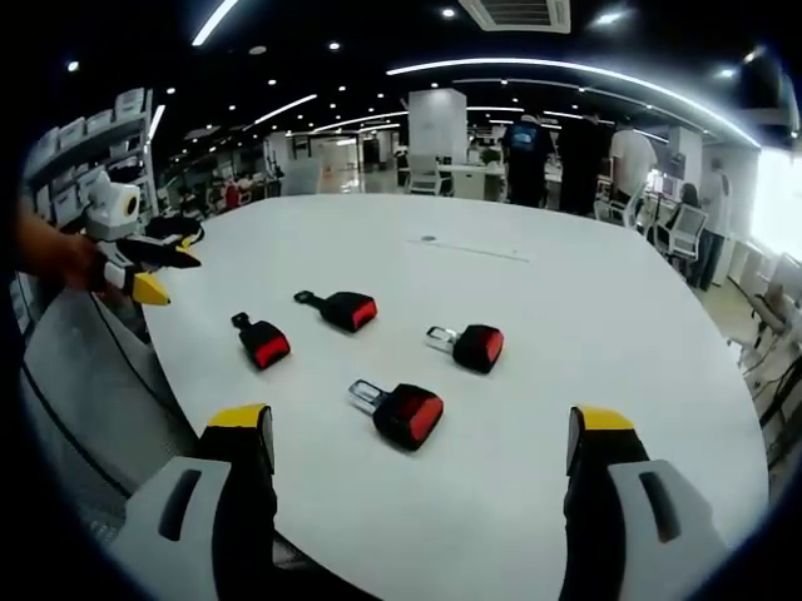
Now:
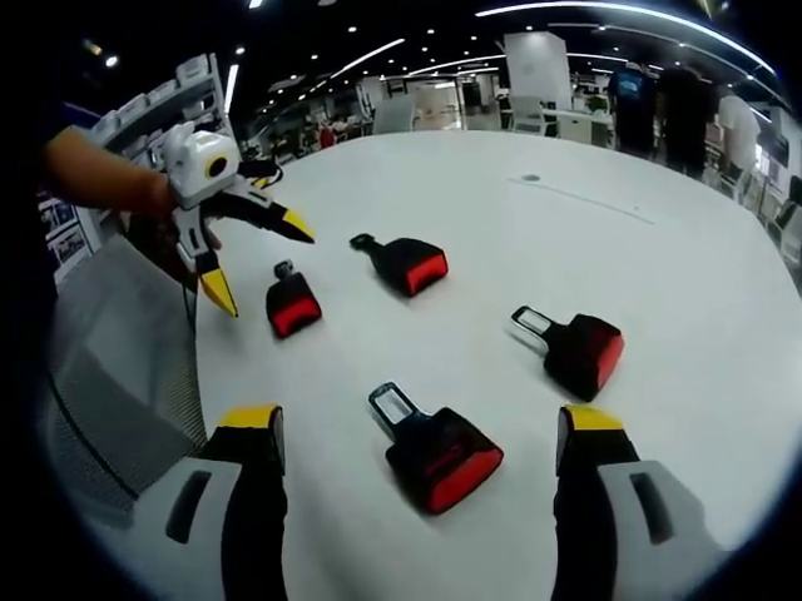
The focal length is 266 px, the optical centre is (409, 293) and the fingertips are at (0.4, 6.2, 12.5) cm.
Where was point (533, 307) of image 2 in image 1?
[439, 326]
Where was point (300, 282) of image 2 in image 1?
[267, 326]
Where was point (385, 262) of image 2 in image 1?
[330, 309]
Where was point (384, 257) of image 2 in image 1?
[328, 306]
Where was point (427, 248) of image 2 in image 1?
[361, 297]
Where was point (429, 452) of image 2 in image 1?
[399, 405]
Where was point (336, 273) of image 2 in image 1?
[289, 322]
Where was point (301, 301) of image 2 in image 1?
[274, 339]
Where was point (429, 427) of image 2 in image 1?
[393, 396]
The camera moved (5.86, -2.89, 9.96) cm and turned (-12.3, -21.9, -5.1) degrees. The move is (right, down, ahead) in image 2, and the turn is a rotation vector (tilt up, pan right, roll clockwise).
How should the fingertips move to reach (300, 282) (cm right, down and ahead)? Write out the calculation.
In image 1: (267, 326)
Lens distortion: too large to triangulate
Depth ≈ 25.9 cm
Right of the camera ≈ -11.4 cm
Down from the camera ≈ -1.2 cm
Offset = (right, down, depth) − fingertips = (-11.4, -1.2, 25.9) − (0.4, 6.2, 12.5) = (-11.8, -7.4, 13.4) cm
If I closed now, would that point be between the fingertips? no
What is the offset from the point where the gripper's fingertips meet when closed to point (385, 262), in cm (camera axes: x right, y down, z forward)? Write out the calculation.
In image 1: (330, 309)
Lens distortion: small
With the camera's turn undone = (330, 309) rotated by (12.3, 21.9, 5.1) degrees = (435, 249)
Shift in x = 435 − 385 = 50 px
Pixels from centre = 435 − 409 = 26 px
Depth = (focal length × move right − pixels from centre × move ahead) ÷ shift = (266 × 5.86 − 26 × 9.96) ÷ 50 = (1558.76 − 258.96) ÷ 50 = 1299.8 ÷ 50 = 26.0 cm
Right of the camera = (x − centre x) × depth ÷ focal length = (385 − 409) × 26.0 ÷ 266 = -2.3 cm
Down from the camera = (y − centre y) × depth ÷ focal length = (262 − 293) × 26.0 ÷ 266 = -3.0 cm
Offset = (right, down, depth) − fingertips = (-2.3, -3.0, 26.0) − (0.4, 6.2, 12.5) = (-2.7, -9.2, 13.5) cm
If I closed now, would that point be between the fingertips? no
